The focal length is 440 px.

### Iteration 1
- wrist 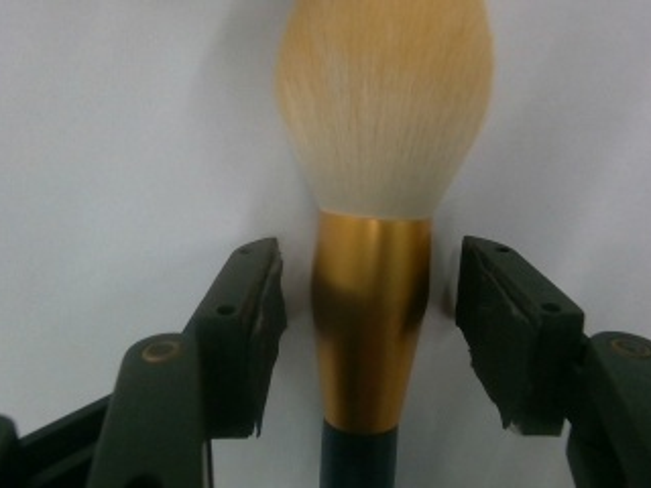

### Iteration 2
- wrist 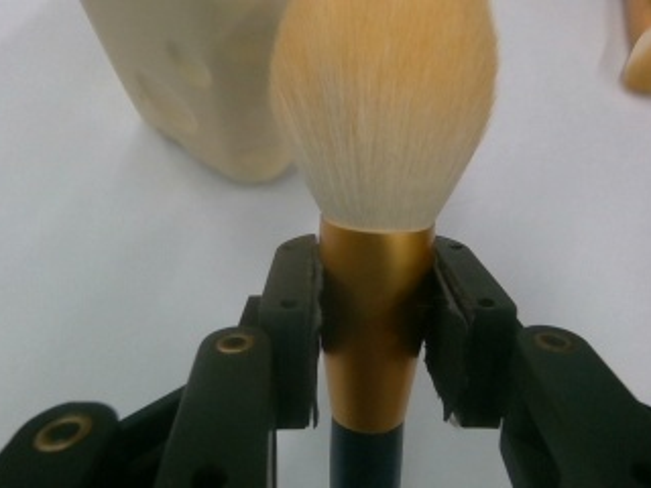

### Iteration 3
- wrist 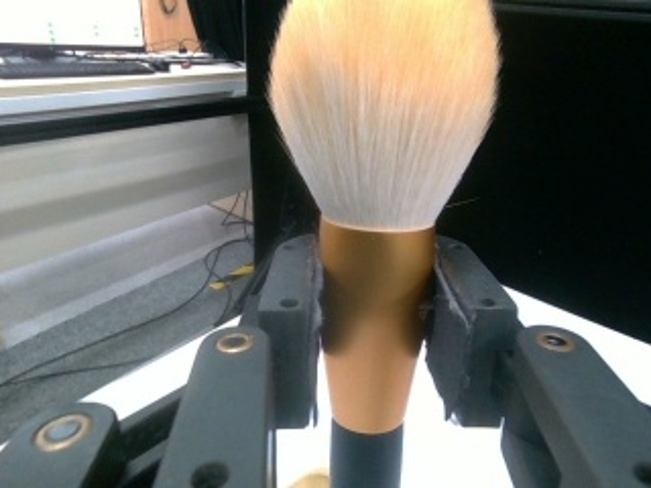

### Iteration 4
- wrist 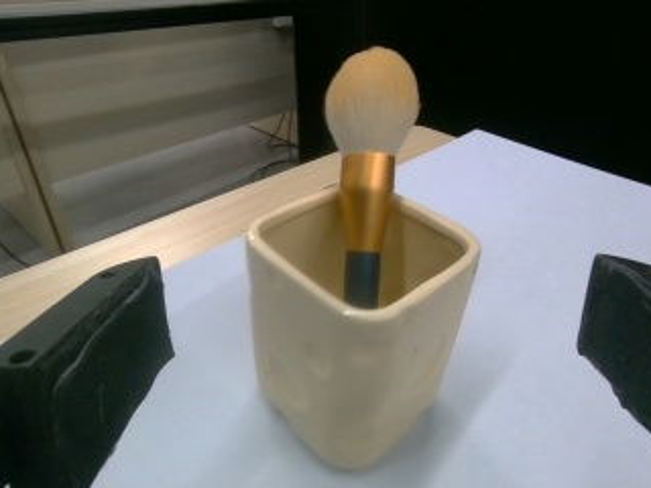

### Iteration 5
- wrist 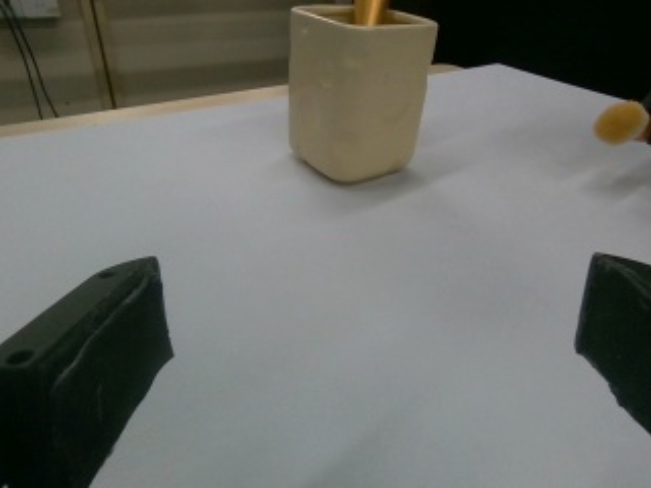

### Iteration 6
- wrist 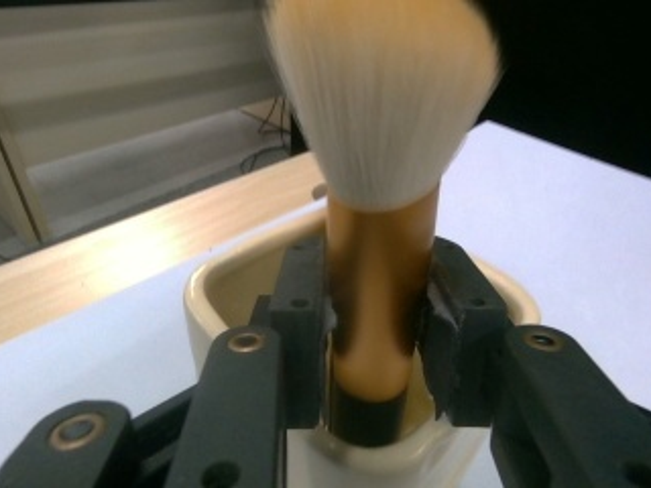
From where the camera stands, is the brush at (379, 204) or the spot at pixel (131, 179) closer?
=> The brush at (379, 204)
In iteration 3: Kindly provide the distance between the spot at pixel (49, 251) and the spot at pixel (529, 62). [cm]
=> ~133.8 cm
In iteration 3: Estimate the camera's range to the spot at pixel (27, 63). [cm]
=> ~125.9 cm
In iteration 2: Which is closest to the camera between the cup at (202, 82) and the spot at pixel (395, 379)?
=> The spot at pixel (395, 379)
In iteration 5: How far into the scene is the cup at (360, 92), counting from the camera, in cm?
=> ~28.2 cm
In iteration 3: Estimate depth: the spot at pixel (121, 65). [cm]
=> ~138.3 cm
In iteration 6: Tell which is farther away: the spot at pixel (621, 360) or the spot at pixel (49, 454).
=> The spot at pixel (621, 360)
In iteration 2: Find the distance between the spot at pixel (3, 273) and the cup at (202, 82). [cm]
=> ~12.3 cm
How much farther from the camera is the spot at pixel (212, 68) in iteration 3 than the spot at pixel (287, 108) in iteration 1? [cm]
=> 155.5 cm
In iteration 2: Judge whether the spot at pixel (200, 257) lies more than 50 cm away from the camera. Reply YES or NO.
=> NO
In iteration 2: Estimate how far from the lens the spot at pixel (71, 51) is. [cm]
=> ~22.6 cm
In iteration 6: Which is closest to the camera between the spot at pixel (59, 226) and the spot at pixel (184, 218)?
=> The spot at pixel (184, 218)
